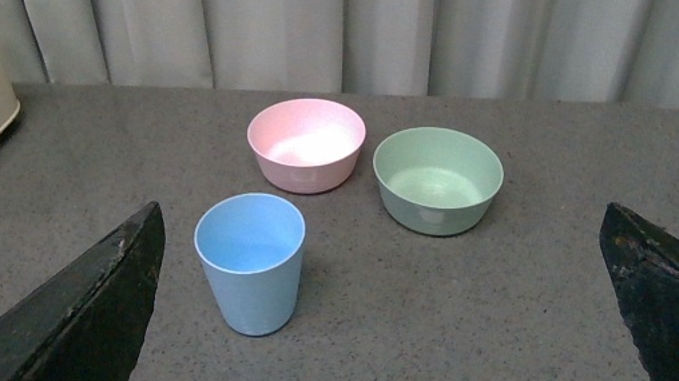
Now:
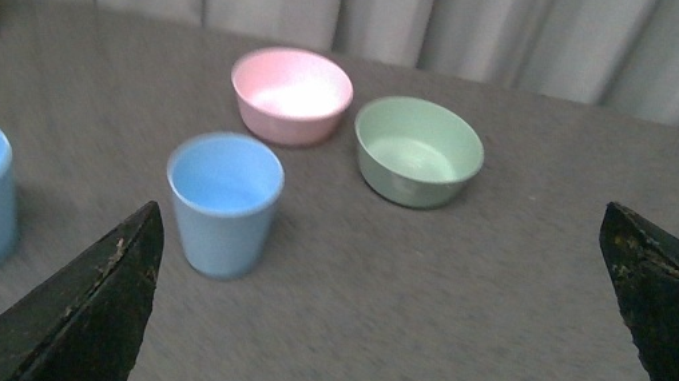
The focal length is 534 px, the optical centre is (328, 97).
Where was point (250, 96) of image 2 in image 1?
[267, 151]
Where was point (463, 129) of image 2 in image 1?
[480, 149]
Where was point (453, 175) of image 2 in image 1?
[478, 197]
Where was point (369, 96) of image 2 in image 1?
[385, 131]
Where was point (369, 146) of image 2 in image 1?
[389, 182]
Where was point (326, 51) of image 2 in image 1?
[336, 93]
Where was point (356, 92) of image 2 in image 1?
[370, 130]
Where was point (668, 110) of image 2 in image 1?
out of view
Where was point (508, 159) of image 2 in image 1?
[532, 172]
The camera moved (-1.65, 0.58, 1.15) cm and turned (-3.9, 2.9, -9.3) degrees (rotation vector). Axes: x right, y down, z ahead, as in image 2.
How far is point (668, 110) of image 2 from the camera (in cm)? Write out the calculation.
Match in image 1: out of view, so can't triangulate
Depth by eye ~ 68.9 cm
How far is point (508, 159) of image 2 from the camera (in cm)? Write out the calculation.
Match in image 1: (532, 172)
Lens distortion: small
Corrected for the turn = (532, 172) rotated by (3.9, -2.9, 9.3) degrees = (489, 163)
Shift in x = 489 - 508 = -19 px
Pixels from centre = 489 - 328 = 161 px
Depth = (focal length * move right - pixels from centre * move ahead) / shift = (534 * (-1.65) - 161 * 1.15) / (-19) = (-881.1 - 185.15) / (-19) = -1066.25 / (-19) = 56.1 cm
